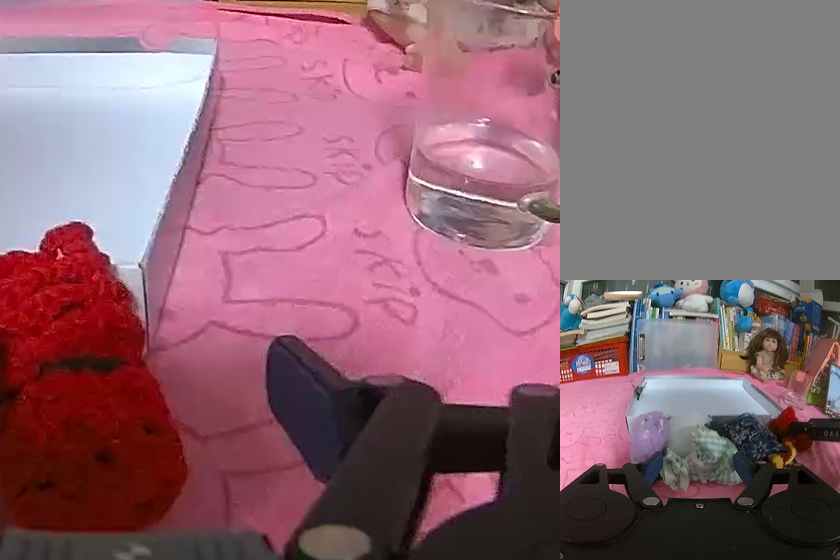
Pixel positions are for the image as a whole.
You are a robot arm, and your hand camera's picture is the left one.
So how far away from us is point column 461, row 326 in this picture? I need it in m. ~0.244 m
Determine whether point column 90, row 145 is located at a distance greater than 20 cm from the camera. Yes
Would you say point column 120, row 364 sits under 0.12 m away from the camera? No
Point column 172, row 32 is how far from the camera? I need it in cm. ~49.3 cm
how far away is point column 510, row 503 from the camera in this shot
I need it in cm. ~6.7 cm
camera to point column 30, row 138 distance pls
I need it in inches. ~13.2 in
